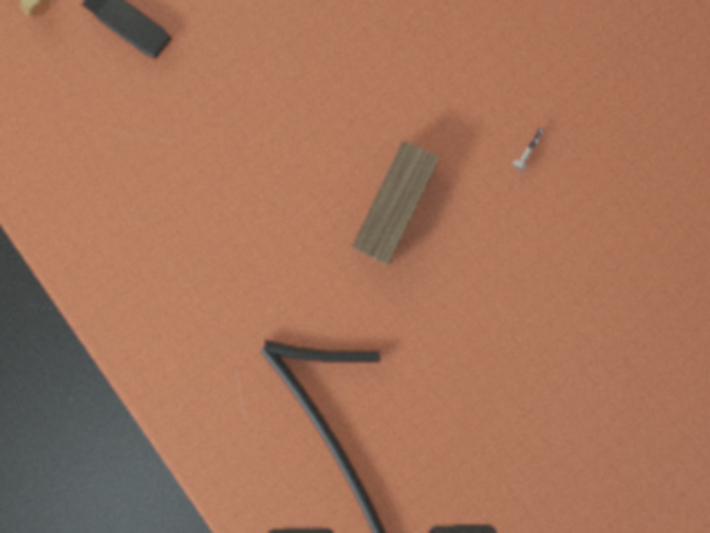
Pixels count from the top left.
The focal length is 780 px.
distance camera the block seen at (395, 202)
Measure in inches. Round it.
16 in
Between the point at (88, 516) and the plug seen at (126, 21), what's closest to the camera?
The plug seen at (126, 21)
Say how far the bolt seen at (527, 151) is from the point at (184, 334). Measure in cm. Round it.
20 cm
